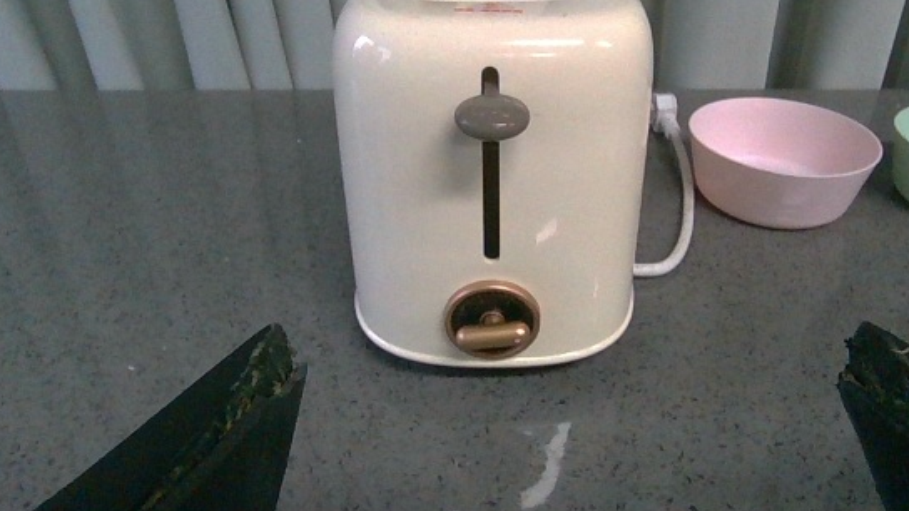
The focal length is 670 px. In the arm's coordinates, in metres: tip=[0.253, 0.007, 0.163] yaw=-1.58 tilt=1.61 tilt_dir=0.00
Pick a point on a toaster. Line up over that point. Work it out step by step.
Toaster: at (493, 107)
Spot straight below the gripper: below the picture
Offset right in the picture: about -0.011 m
Offset up in the picture: about 0.119 m
Picture right, in the arm's axes = (cos(yaw), sin(yaw)) = (cos(-1.58), sin(-1.58)) = (-0.009, -1.000)
Picture up, in the arm's axes = (-sin(yaw), cos(yaw)) = (1.000, -0.009)
Move = offset right * picture right + offset up * picture up = -0.011 * (-0.009, -1.000) + 0.119 * (1.000, -0.009) = (0.119, 0.010) m
New position = tip + move = (0.253, 0.007) + (0.119, 0.010) = (0.372, 0.017) m
Distance to move = sqrt(0.119^2 + 0.010^2) = 0.119 m
Lined up before the move (within 0.02 m)? 0.119 >= 0.02, so no
